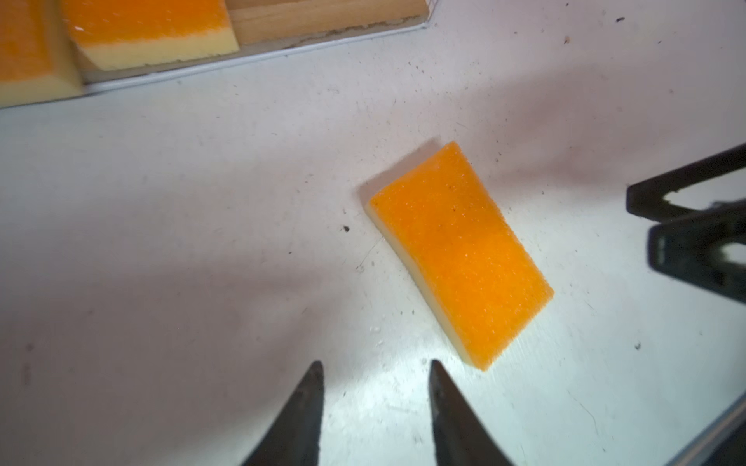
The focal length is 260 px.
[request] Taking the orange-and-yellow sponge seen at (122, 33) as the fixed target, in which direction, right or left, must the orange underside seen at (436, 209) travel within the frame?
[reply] left
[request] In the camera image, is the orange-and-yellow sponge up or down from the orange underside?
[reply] up
